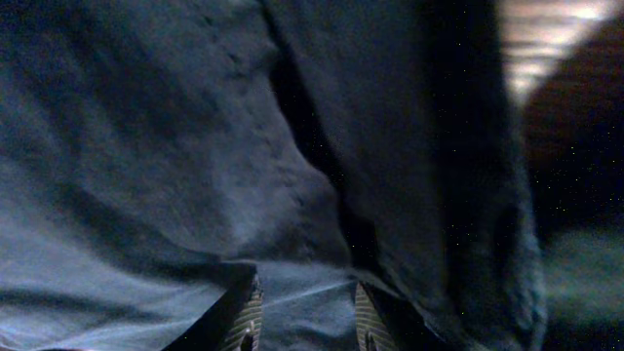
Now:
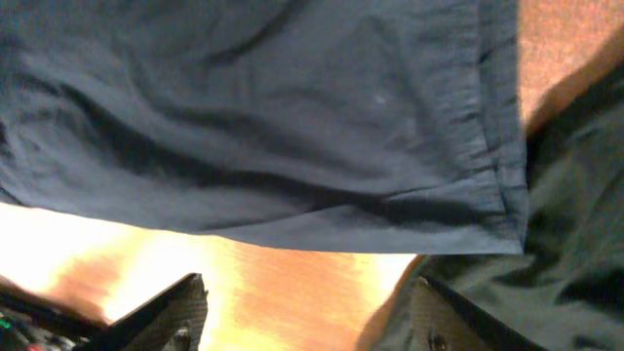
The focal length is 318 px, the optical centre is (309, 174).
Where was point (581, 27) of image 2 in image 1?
out of view
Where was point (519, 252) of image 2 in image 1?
out of view
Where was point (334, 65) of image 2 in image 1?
out of view
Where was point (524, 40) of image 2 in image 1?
out of view
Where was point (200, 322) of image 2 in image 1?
on the gripper
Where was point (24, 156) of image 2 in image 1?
out of view
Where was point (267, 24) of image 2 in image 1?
out of view
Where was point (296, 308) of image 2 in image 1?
out of view
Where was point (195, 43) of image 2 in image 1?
out of view
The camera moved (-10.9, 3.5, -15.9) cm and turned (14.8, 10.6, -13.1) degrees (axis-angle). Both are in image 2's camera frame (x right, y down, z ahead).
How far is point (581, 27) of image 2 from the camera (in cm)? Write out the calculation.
Match in image 1: out of view, so can't triangulate
Depth by eye ≈ 18.5 cm
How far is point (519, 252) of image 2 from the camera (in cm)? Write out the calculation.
Match in image 1: out of view, so can't triangulate
Depth by eye ≈ 22.0 cm
